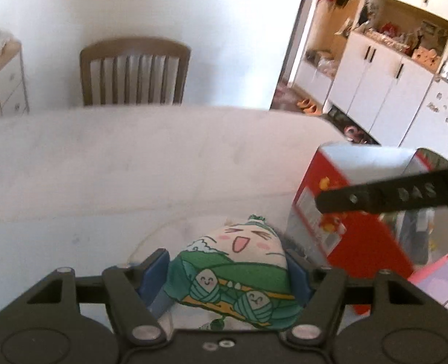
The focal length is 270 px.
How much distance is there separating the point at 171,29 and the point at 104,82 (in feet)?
1.23

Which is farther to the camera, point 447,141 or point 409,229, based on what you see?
point 447,141

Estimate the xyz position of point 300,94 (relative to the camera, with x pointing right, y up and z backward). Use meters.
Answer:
(0.896, 1.041, -2.990)

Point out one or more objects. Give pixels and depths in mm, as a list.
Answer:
- marble table (87, 176): 379 mm

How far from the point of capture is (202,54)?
1.18 m

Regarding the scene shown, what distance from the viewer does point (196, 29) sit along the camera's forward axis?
3.535 feet

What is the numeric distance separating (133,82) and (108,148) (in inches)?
29.55

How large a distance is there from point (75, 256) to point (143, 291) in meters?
0.23

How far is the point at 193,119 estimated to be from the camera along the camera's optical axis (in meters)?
0.56

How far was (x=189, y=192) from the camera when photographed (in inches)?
15.64

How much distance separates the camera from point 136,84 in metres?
1.07

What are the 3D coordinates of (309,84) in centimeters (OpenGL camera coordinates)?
(96.9, 111.3, -284.5)

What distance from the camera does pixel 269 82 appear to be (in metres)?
1.40

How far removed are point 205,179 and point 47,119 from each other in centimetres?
36.8

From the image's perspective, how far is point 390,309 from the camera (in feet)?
0.20

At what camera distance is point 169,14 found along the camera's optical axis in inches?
38.98

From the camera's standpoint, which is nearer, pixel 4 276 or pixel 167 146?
pixel 4 276

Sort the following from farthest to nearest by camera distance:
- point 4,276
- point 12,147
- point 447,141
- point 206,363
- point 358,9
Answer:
point 358,9 → point 447,141 → point 12,147 → point 4,276 → point 206,363
